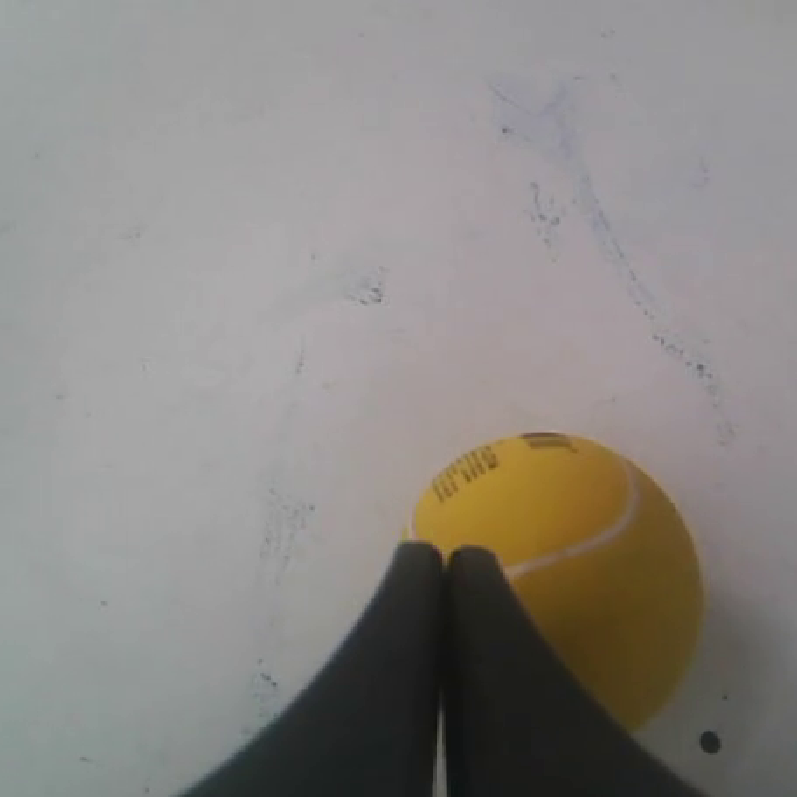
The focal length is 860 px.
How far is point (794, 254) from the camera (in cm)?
21.0
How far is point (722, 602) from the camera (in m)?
0.19
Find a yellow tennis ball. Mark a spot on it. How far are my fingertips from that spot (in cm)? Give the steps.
Where the fingertips would meet: at (441, 611), depth: about 12.0 cm
Yellow tennis ball: at (593, 549), depth: about 14.4 cm
Forward = object depth - fingertip depth = 14.4 - 12.0 = 2.4 cm
Right of the fingertips: about 2.5 cm
Down from the fingertips: about -0.4 cm
Distance = sqrt(forward^2 + right^2 + down^2) = sqrt(2.4^2 + 2.5^2 + (-0.4)^2) = 3.5 cm
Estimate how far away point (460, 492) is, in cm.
15.4
